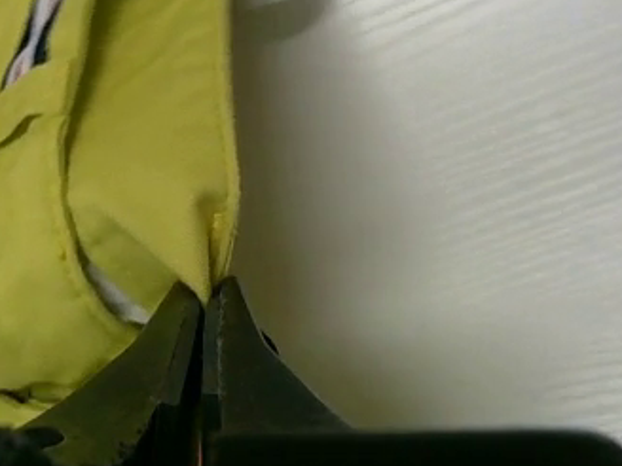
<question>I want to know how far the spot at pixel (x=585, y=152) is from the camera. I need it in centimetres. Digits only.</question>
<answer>22.7</answer>
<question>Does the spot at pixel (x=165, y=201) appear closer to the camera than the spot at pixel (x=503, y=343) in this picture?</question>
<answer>yes</answer>
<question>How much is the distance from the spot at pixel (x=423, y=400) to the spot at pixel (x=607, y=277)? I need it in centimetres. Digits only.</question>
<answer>6.8</answer>
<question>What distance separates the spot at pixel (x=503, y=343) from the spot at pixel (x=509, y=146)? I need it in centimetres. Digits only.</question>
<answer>6.1</answer>
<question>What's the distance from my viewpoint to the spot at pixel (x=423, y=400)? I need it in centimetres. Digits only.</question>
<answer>24.8</answer>
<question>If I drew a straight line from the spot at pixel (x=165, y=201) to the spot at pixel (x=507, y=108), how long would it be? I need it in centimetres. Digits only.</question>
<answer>11.4</answer>
